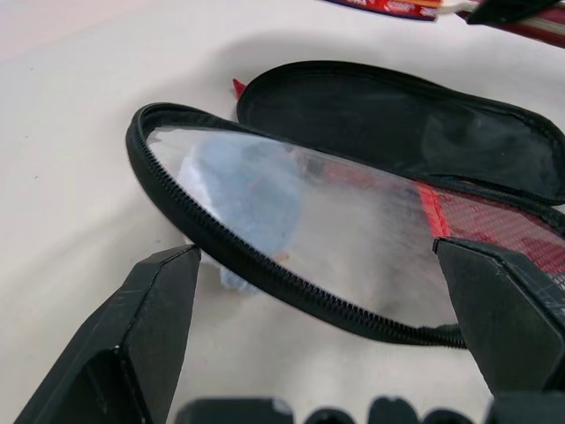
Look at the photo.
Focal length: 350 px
From where this photo was taken, how far away is point (x=97, y=334)? Use centimetres. No need to be exact. 6
What is the distance between the camera and point (x=336, y=302)? Use centimetres. No need to be exact. 10
Along the viewing direction, how far away is point (x=506, y=203)? Use centimetres. No need to be exact. 20
I'd like to know which is nearer the camera: point (x=519, y=109) or point (x=326, y=63). point (x=519, y=109)
